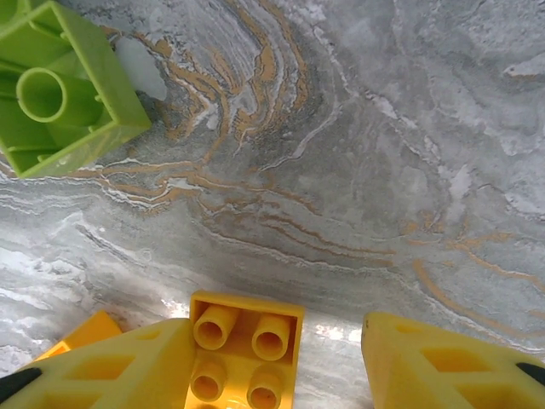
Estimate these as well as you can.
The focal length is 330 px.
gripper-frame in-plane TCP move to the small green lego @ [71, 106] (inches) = 2.1 left and 2.3 up
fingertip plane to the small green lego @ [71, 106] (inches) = 0.7
